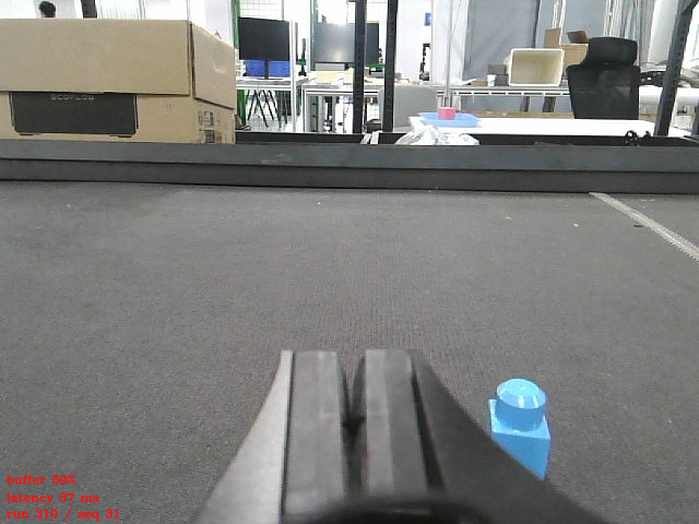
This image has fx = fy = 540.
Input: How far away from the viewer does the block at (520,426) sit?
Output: 30.3 cm
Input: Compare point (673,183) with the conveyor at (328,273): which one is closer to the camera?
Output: The conveyor at (328,273)
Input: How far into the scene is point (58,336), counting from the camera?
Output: 49.2 cm
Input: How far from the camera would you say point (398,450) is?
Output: 8.1 cm
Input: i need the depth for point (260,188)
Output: 98.9 cm
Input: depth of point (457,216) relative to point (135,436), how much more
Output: 45.4 cm
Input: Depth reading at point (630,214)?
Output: 82.8 cm
